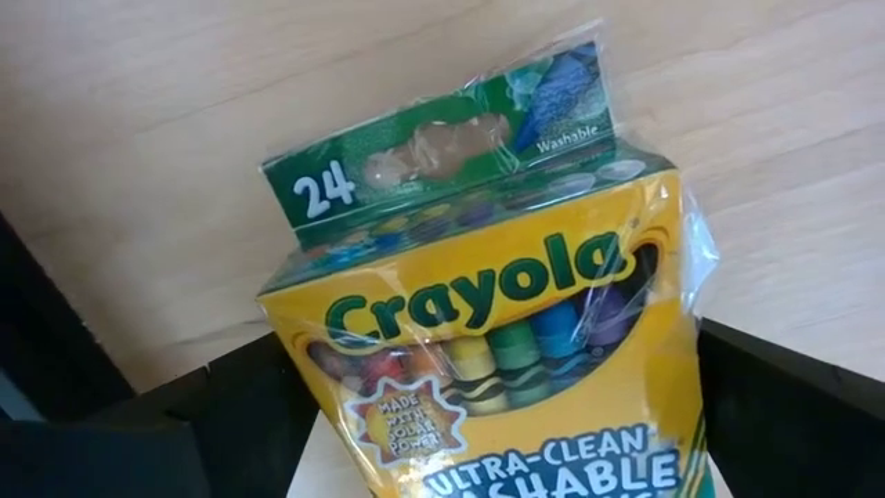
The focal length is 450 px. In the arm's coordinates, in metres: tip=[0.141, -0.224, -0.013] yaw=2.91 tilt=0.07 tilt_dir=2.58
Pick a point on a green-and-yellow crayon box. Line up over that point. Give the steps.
Green-and-yellow crayon box: pixel (477, 298)
Going straight down, the gripper lands at: (487, 331)
Offset right in the image ≈ -0.007 m
Offset up in the image ≈ 0.024 m
Image right, in the arm's axes = (cos(yaw), sin(yaw)) = (cos(2.91), sin(2.91)) = (-0.973, 0.230)
Image up, in the arm's axes = (-sin(yaw), cos(yaw)) = (-0.230, -0.973)
Move = offset right × image right + offset up × image up = -0.007 × (-0.973, 0.230) + 0.024 × (-0.230, -0.973) = (0.001, -0.025) m
Target = tip + move = (0.141, -0.224) + (0.001, -0.025) = (0.142, -0.249) m
Distance to move = √(0.001² + (-0.025)²) = 0.025 m
Lined up before moving (within 0.02 m)? 0.025 ≥ 0.02, so no
